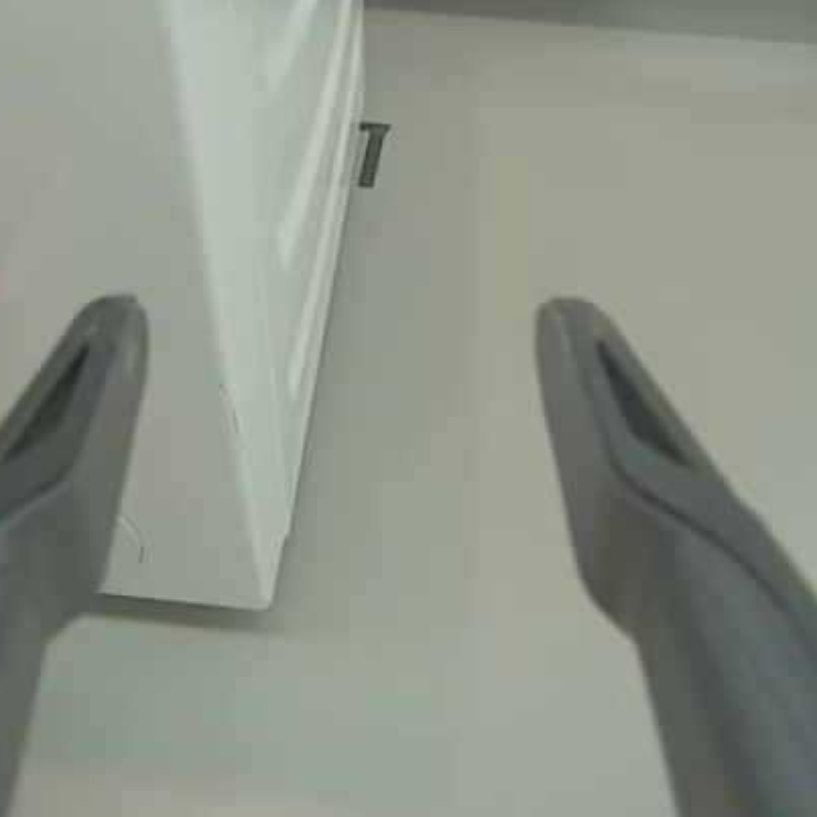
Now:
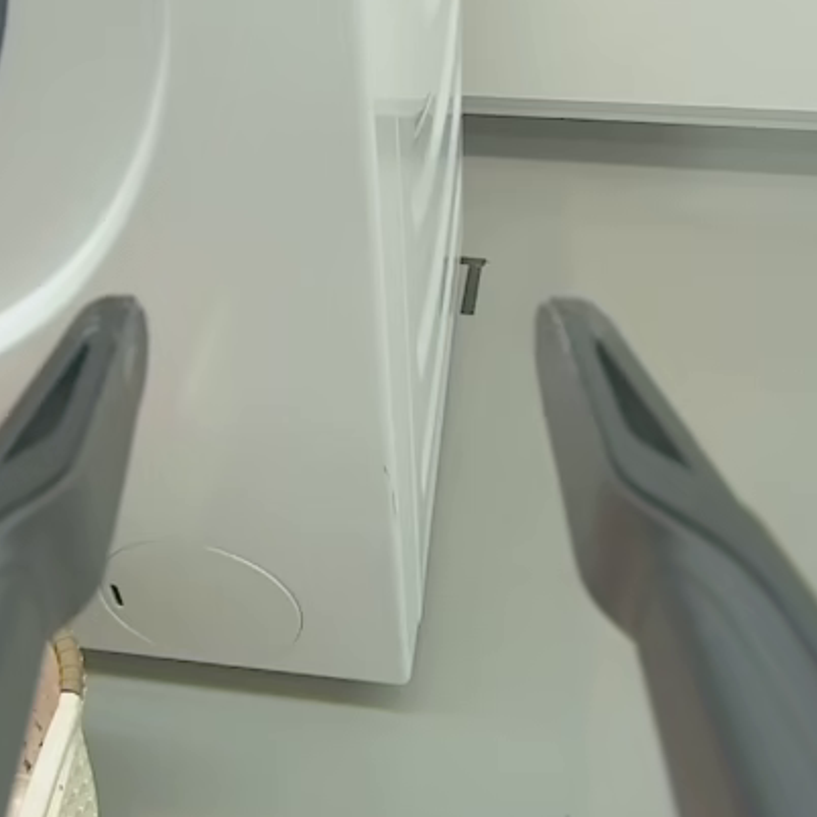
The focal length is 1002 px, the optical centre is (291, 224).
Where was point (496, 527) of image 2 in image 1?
[382, 426]
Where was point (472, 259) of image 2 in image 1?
[374, 124]
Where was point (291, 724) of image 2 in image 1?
[138, 651]
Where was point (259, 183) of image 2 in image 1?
[17, 18]
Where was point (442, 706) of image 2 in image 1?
[308, 626]
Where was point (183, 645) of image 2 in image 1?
hidden
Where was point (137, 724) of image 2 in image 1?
out of view
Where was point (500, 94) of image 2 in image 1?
out of view
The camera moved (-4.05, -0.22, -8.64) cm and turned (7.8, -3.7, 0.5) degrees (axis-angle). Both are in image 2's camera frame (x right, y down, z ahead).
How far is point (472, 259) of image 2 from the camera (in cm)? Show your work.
Same point in image 1: (374, 124)
Lens distortion: small
Corrected for the turn = (374, 124) rotated by (-7.8, 3.7, -0.5) degrees = (439, 260)
Shift in x = 439 - 472 = -33 px
Pixels from centre = 439 - 291 = 148 px
Depth = (focal length × move right - pixels from centre × move ahead) / shift = (1002 × (-4.05) - 148 × (-8.64)) / (-33) = (-4058.1 - (-1278.72)) / (-33) = -2779.38 / (-33) = 84.2 cm
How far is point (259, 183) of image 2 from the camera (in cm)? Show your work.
Same point in image 1: (17, 18)
Lens distortion: small
Corrected for the turn = (17, 18) rotated by (-7.8, 3.7, -0.5) degrees = (89, 161)
Shift in x = 89 - 259 = -170 px
Pixels from centre = 89 - 291 = -202 px
Depth = (focal length × move right - pixels from centre × move ahead) / shift = (1002 × (-4.05) - (-202) × (-8.64)) / (-170) = (-4058.1 - 1745.28) / (-170) = -5803.38 / (-170) = 34.1 cm
